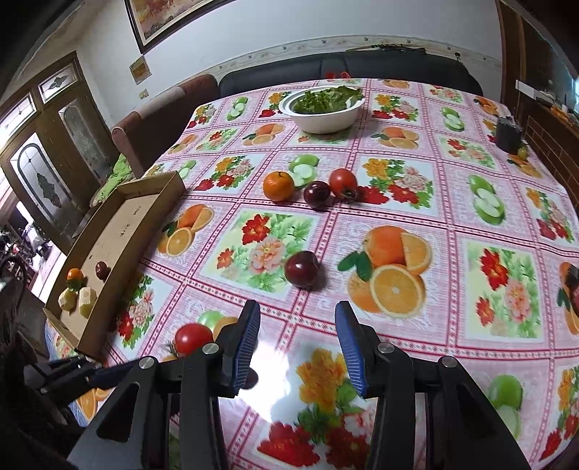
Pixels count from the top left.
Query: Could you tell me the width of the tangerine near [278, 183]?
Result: Approximately 3.4 centimetres
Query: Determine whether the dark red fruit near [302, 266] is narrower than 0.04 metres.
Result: Yes
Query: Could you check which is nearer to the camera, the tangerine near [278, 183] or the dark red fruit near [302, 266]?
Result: The dark red fruit
